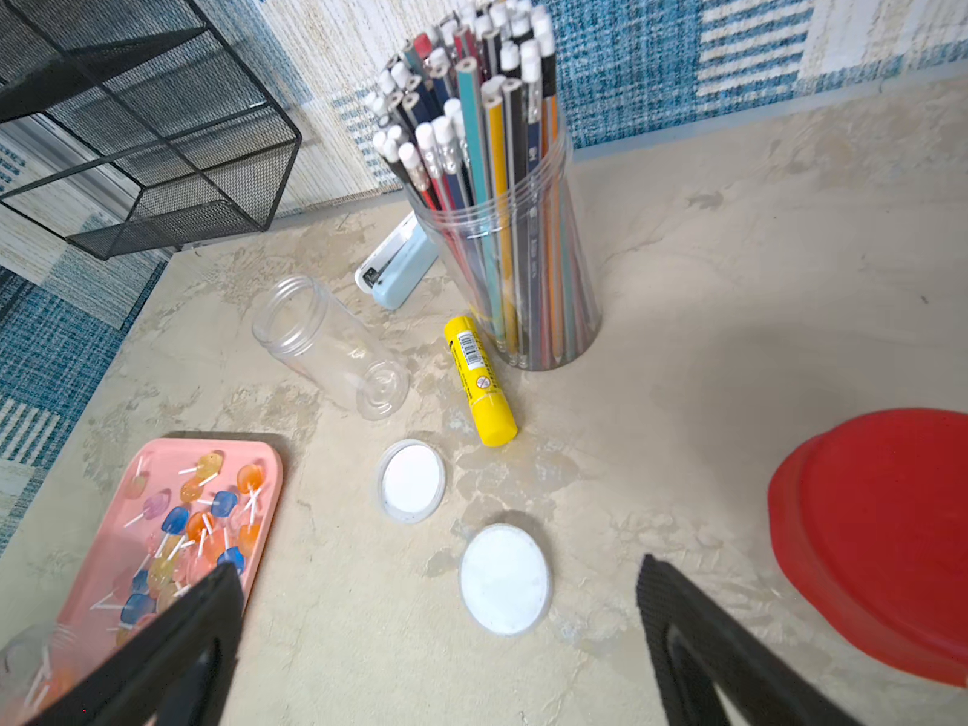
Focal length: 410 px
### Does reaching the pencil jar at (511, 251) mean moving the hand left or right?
Right.

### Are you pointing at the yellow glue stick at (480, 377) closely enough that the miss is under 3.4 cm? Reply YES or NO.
NO.

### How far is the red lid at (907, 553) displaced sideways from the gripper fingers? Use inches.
Right 5.2 in.

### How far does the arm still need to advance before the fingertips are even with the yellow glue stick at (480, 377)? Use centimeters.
19.2 cm.

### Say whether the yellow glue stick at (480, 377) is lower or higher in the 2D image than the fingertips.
Higher.

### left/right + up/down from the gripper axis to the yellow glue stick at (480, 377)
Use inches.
Right 0.9 in / down 2.1 in.

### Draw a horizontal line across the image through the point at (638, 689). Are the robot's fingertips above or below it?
Above.

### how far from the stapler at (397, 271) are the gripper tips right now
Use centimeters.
30.8 cm.

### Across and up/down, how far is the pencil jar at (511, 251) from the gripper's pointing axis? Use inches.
Right 1.3 in / up 1.6 in.

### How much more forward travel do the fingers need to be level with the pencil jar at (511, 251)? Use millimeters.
148 mm.

